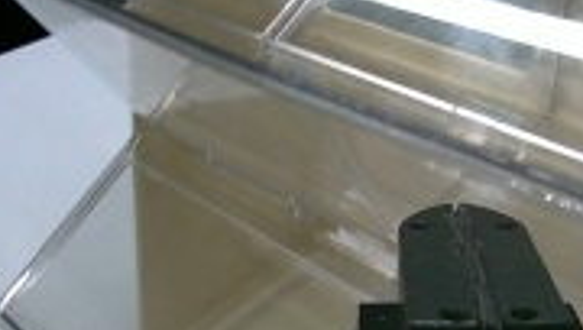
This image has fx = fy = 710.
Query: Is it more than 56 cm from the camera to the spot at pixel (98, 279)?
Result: no
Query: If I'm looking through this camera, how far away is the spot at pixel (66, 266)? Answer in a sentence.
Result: The range from the camera to the spot at pixel (66, 266) is 28.1 cm.
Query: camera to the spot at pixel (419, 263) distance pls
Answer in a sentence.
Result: The spot at pixel (419, 263) appears at a camera distance of 9.4 cm.
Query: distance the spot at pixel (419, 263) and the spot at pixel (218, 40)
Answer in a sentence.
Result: The direct distance between the spot at pixel (419, 263) and the spot at pixel (218, 40) works out to 7.7 cm.
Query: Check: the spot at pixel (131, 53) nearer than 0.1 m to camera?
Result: no
